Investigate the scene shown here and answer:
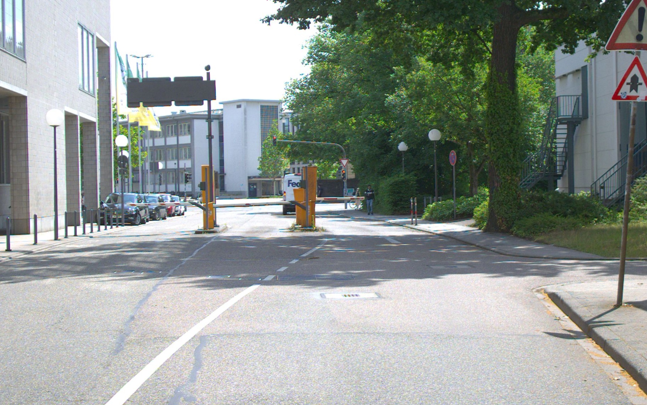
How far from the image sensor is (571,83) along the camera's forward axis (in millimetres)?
57265

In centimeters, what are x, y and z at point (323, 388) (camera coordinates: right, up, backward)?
(0, -139, -916)

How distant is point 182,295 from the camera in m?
16.9

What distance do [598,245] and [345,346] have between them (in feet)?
54.9

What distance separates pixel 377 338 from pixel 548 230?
2034cm

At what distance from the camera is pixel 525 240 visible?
3069 centimetres

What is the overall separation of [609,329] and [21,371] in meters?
5.65

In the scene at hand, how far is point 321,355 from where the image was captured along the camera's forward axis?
10841 mm

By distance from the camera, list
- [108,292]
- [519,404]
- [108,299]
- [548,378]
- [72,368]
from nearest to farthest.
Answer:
1. [519,404]
2. [548,378]
3. [72,368]
4. [108,299]
5. [108,292]

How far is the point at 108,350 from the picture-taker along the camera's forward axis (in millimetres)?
11221

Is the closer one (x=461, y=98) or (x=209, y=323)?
(x=209, y=323)

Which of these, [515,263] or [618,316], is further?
[515,263]

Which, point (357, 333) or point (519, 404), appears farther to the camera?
point (357, 333)

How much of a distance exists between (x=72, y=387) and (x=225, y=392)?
1183 mm

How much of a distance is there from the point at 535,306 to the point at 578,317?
1.43m

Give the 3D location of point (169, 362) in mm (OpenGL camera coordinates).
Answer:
(-1322, -1356, -10422)

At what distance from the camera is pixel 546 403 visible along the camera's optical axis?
327 inches

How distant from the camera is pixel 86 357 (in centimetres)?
1089

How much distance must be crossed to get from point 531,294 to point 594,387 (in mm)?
8033

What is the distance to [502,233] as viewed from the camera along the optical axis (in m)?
34.2

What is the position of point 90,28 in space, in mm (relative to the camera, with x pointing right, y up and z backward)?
(-10273, 7624, -53651)

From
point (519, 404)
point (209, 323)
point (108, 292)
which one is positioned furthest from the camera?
point (108, 292)

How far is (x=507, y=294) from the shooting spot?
674 inches
